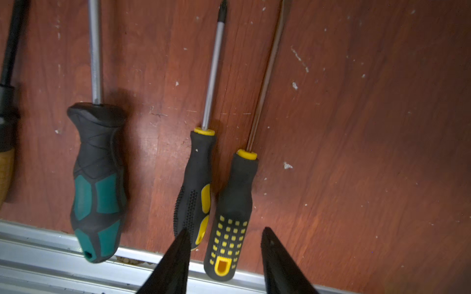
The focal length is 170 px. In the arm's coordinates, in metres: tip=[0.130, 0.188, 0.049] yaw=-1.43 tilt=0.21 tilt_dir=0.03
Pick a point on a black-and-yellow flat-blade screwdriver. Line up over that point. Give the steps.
Black-and-yellow flat-blade screwdriver: at (234, 204)
Going straight down, the gripper lands at: (229, 216)
Gap right in the picture: about 0.003 m
Gap up in the picture: about 0.008 m
Picture right, in the arm's axes = (cos(yaw), sin(yaw)) = (cos(-1.43), sin(-1.43)) = (0.140, -0.990)
Picture up, in the arm's axes = (-sin(yaw), cos(yaw)) = (0.990, 0.140)
Move = gap right * picture right + gap up * picture up = 0.003 * (0.140, -0.990) + 0.008 * (0.990, 0.140) = (0.008, -0.002) m
New position = tip + move = (0.130, 0.188) + (0.008, -0.002) = (0.138, 0.186) m
Length of the move = sqrt(0.008^2 + (-0.002)^2) = 0.008 m
Lined up to begin with (within 0.02 m)? 0.008 < 0.02, so yes
